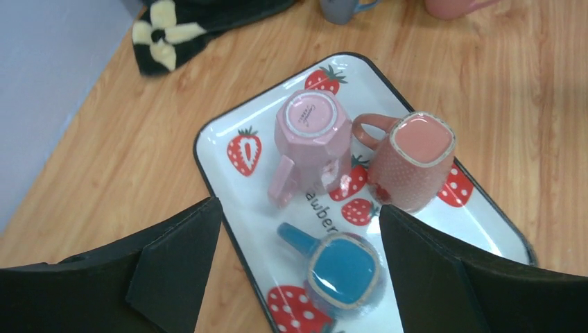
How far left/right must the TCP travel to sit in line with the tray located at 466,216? 18.2 cm to the right.
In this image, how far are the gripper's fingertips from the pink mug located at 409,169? About 14.5 cm.
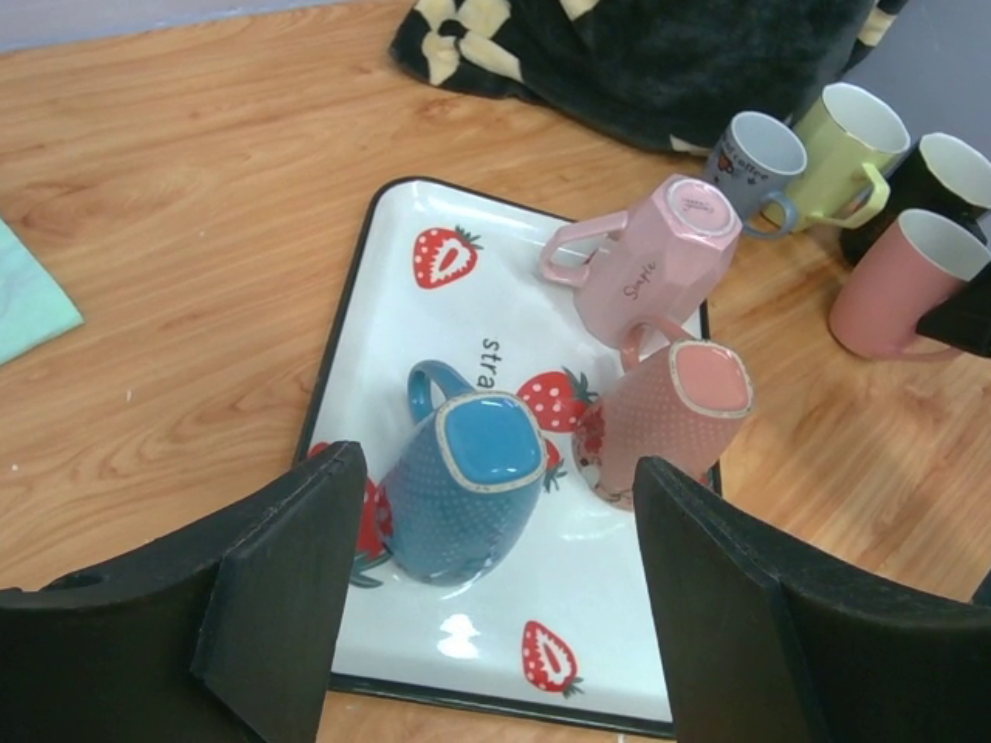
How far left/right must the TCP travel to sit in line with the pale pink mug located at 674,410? 9.2 cm to the right.
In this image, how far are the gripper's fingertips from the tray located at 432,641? About 23.9 cm.
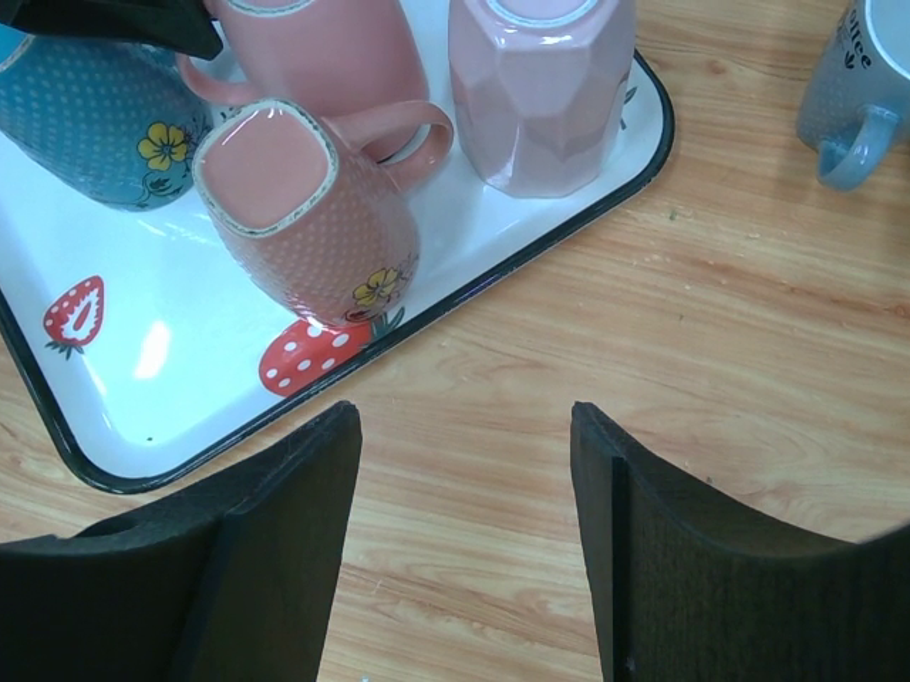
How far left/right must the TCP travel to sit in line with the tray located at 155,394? 16.6 cm to the left.
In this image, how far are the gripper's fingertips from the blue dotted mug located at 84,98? About 23.1 cm.
